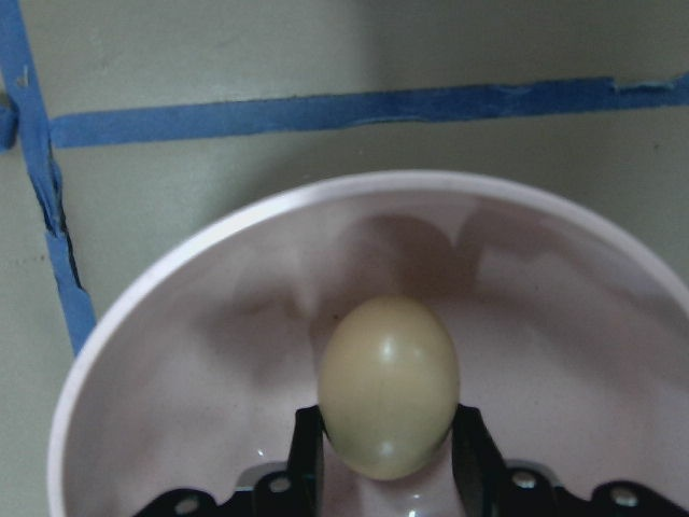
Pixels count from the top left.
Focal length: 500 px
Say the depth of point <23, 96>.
Roughly 14.5 centimetres.
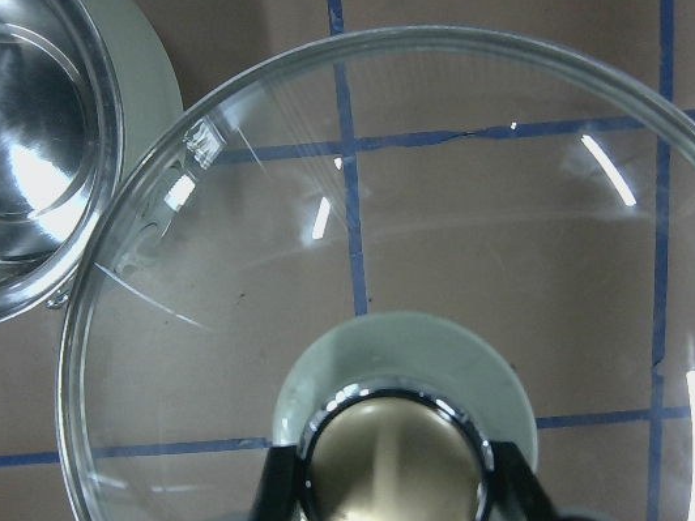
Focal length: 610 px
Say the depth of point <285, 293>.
Roughly 46.8 centimetres.
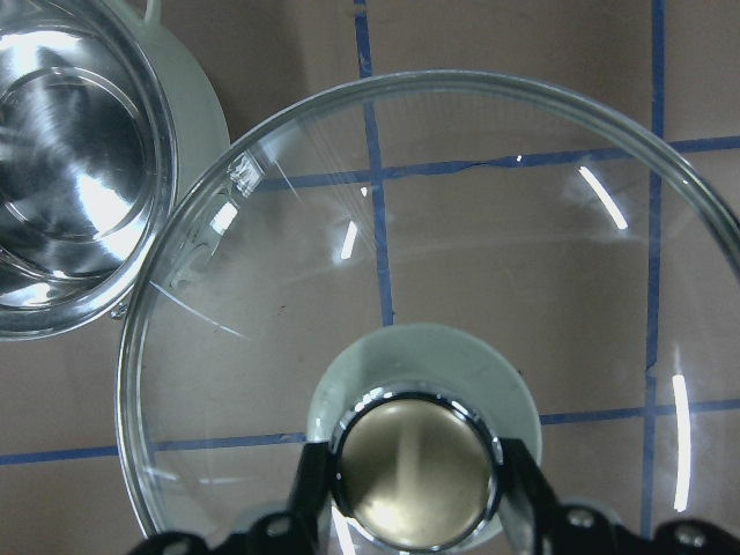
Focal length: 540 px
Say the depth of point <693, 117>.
Roughly 44.0 centimetres.
